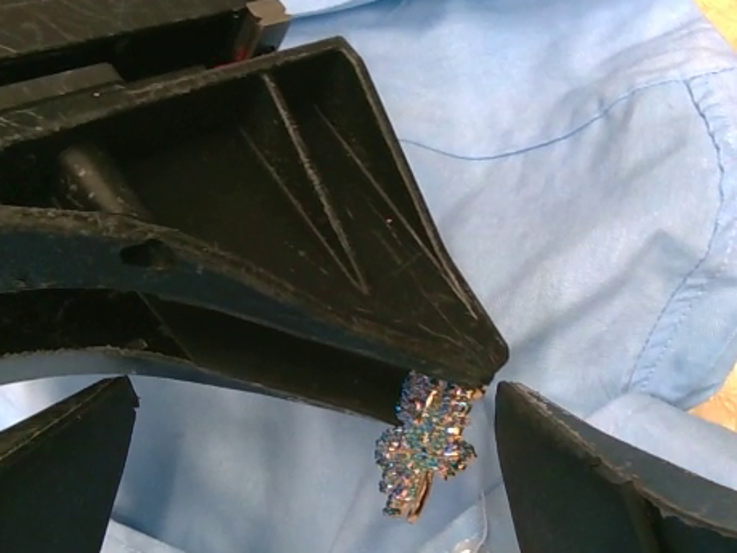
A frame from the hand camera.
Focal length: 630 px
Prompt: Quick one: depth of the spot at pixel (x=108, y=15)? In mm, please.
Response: 110mm.

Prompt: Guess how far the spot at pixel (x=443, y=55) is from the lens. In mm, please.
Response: 263mm.

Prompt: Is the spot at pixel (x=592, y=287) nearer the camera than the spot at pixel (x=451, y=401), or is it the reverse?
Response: The spot at pixel (x=451, y=401).

